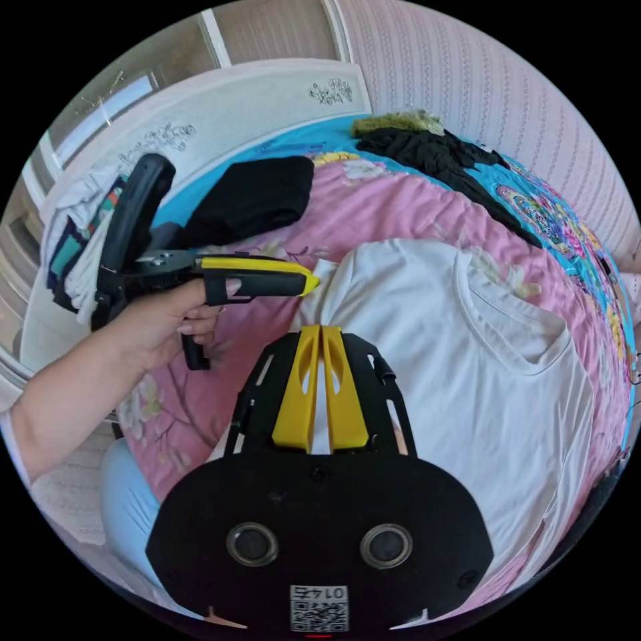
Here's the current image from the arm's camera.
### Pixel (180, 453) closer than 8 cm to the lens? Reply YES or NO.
NO

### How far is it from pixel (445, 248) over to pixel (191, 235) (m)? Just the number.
0.564

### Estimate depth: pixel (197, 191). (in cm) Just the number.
56.2

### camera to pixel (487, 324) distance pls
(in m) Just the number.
0.211

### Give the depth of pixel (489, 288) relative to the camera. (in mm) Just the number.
236

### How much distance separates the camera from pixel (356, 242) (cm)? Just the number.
31.0

